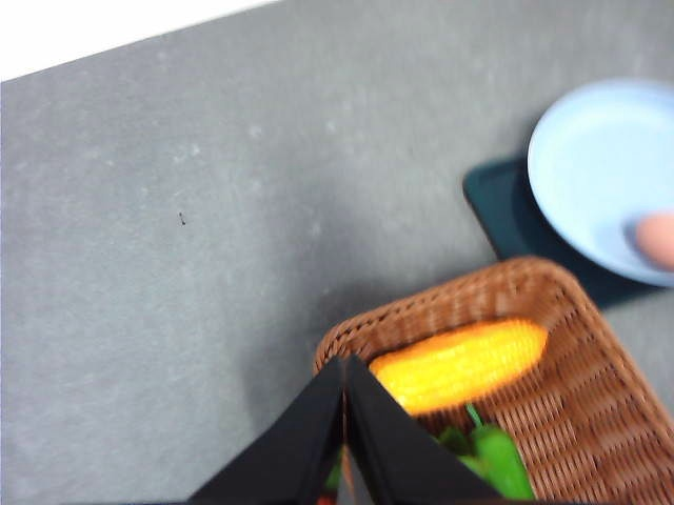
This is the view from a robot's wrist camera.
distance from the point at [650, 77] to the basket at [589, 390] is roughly 38.6 centimetres
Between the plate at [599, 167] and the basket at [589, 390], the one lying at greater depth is the plate.
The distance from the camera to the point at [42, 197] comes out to 50.3 centimetres.
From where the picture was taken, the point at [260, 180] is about 49.5 centimetres away.
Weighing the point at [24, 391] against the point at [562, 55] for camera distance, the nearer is the point at [24, 391].
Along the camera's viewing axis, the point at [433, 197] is 46.9 centimetres out.
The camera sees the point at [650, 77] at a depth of 53.0 centimetres.
